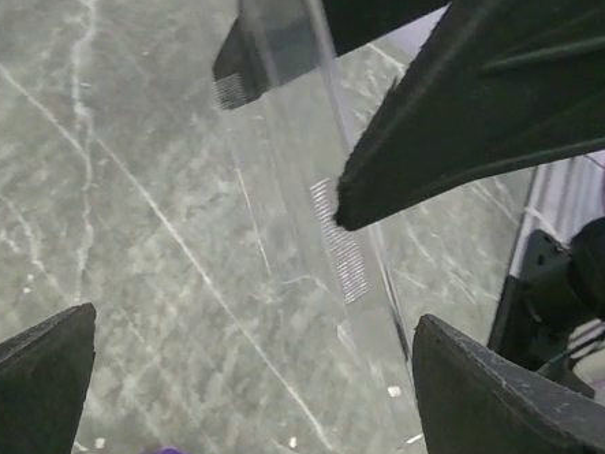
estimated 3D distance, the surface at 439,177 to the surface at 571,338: 56 centimetres
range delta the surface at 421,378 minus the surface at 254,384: -31 centimetres
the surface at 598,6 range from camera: 11 centimetres
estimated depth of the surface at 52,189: 46 centimetres
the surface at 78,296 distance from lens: 43 centimetres
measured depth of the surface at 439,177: 12 centimetres
